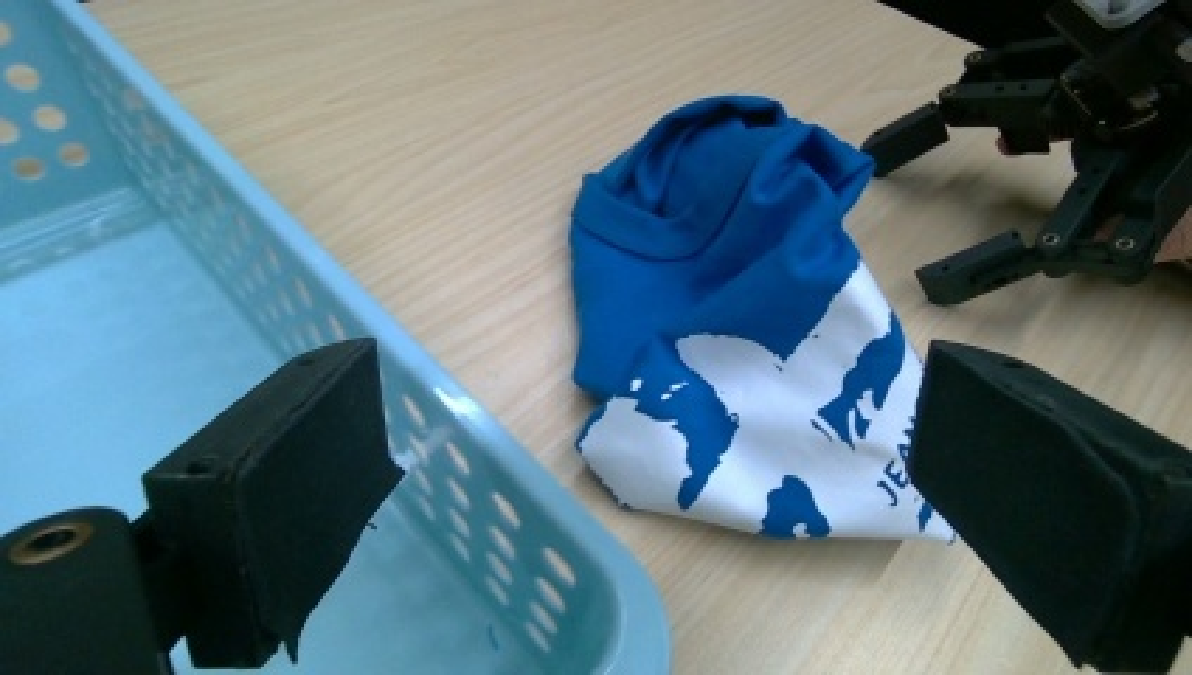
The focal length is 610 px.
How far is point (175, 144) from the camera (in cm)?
16.9
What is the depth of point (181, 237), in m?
0.242
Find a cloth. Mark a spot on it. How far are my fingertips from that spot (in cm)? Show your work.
Where the fingertips would meet: pixel (648, 378), depth ≈ 11.4 cm
Cloth: pixel (752, 367), depth ≈ 18.8 cm
Forward = object depth − fingertip depth = 18.8 − 11.4 = 7.4 cm
Right of the fingertips ≈ 3.8 cm
Down from the fingertips ≈ 0.2 cm
Distance = √(forward² + right² + down²) = √(7.4² + 3.8² + 0.2²) = 8.3 cm
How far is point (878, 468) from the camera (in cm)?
17.3
